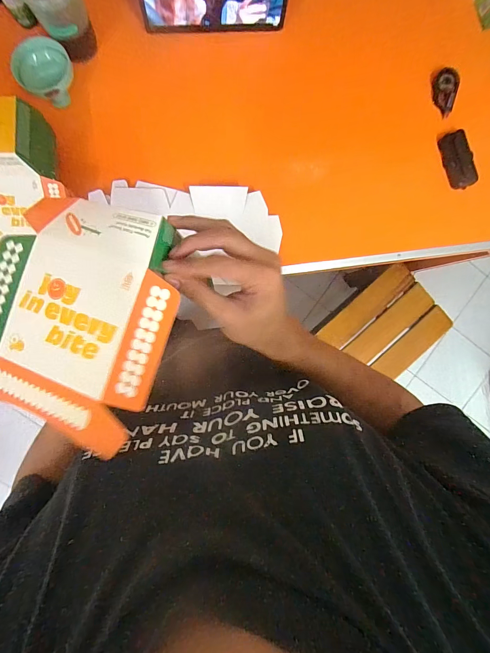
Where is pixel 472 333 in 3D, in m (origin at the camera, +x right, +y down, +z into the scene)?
(1.149, 0.036, 1.636)

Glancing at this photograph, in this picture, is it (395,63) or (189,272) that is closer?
(189,272)

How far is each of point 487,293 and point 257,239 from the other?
1527mm

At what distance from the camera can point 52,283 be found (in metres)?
0.264

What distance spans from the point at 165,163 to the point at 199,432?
717 millimetres

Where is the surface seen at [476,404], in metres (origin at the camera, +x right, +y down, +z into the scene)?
(1.144, 0.385, 1.601)

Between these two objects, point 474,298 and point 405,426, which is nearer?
point 405,426

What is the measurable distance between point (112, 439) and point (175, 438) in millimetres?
47

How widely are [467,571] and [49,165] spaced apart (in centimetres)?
70.2

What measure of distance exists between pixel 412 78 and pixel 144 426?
3.138ft

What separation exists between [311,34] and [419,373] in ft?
4.660

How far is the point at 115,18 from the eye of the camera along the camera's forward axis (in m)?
0.587

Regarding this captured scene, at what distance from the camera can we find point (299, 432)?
0.242 meters

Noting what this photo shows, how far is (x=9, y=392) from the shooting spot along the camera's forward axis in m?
0.265

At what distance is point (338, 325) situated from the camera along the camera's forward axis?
41.96 inches

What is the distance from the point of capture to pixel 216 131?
0.804 meters

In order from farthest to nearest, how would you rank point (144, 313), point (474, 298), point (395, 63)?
point (474, 298), point (395, 63), point (144, 313)

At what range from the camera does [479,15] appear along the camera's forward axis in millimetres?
639

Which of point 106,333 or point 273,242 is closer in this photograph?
point 106,333

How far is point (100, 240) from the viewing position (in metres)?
0.263

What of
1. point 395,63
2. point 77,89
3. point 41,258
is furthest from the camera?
point 395,63

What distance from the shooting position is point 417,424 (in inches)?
13.49

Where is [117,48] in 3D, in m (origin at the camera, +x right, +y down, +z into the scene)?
(-0.238, -0.520, 0.605)
